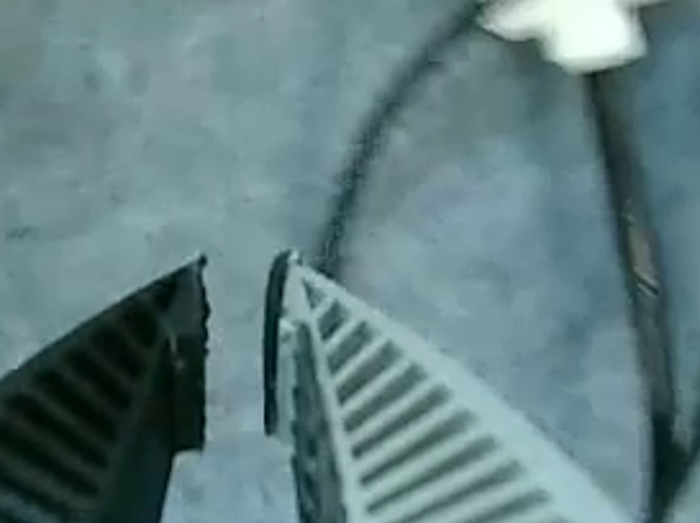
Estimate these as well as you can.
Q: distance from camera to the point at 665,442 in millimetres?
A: about 206 millimeters
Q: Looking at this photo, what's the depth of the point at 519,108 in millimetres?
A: about 202 millimeters
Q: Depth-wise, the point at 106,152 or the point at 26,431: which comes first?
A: the point at 26,431
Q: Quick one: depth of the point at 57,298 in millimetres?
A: about 239 millimeters
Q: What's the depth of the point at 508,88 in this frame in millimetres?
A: about 202 millimeters
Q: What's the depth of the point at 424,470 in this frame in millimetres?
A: about 99 millimeters
